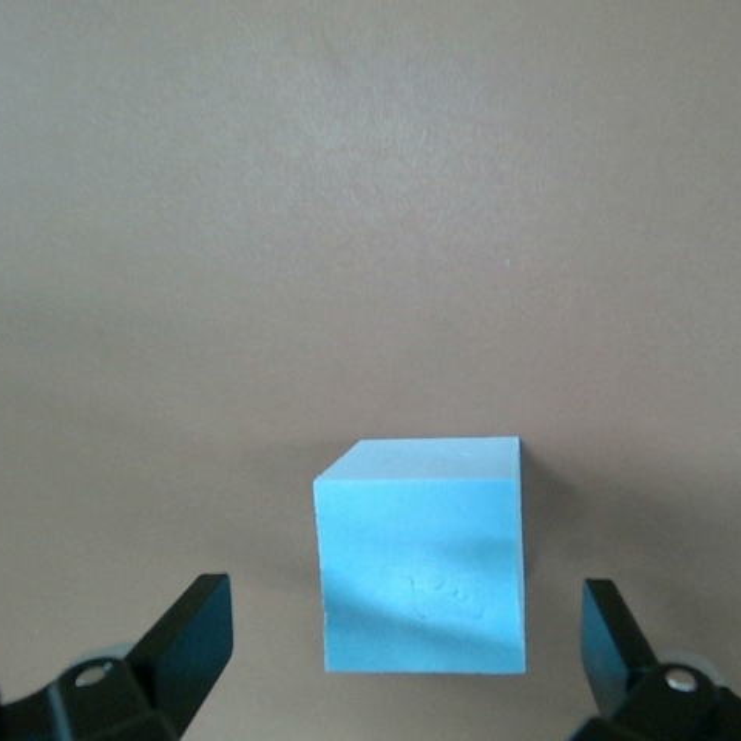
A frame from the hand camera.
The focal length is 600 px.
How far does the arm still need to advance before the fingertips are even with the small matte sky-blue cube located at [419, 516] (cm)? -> Roughly 0.5 cm.
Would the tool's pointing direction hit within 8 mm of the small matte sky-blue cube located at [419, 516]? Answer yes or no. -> No.
